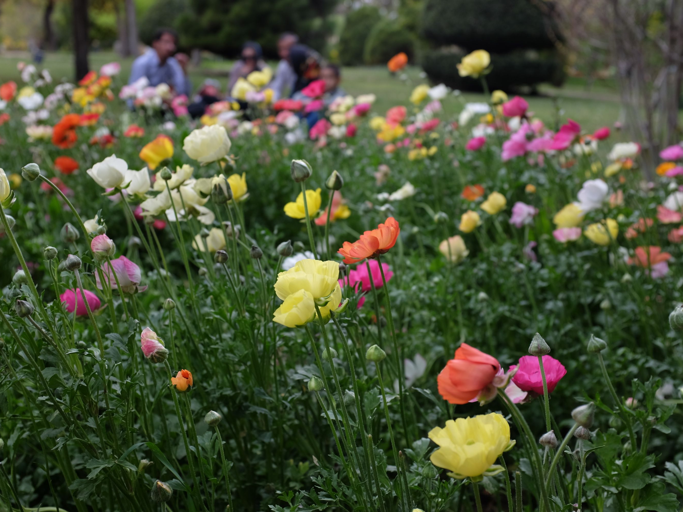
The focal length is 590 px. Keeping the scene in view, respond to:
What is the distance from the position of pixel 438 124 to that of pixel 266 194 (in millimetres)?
1213

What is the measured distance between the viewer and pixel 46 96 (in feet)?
13.5

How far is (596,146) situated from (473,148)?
57 cm

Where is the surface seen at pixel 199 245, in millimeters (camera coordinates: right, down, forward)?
(-320, -23, 1319)

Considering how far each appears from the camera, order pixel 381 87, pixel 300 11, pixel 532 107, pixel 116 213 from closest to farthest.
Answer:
pixel 116 213
pixel 532 107
pixel 381 87
pixel 300 11

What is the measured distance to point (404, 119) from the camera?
3110 millimetres

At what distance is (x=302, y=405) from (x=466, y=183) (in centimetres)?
189

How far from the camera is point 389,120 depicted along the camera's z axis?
120 inches

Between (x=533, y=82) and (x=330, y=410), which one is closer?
(x=330, y=410)

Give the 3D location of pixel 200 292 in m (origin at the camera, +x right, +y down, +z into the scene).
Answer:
(-0.30, 0.08, 1.24)

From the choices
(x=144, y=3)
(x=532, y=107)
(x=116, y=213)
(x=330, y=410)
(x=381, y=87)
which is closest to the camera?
(x=330, y=410)

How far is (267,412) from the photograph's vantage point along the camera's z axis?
99 centimetres

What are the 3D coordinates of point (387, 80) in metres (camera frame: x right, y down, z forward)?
(1.22, -4.67, 15.57)

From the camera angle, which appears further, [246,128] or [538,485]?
[246,128]

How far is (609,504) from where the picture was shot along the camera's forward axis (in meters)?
0.93

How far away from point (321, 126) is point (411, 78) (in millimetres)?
13755

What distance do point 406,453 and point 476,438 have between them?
471 millimetres

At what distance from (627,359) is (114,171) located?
1295 millimetres

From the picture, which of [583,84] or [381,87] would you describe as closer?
[381,87]

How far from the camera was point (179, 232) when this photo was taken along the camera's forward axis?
1073 mm

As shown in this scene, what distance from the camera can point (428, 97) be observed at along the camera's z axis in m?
3.87

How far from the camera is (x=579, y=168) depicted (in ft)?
9.60

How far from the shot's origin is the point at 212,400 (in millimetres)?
1085
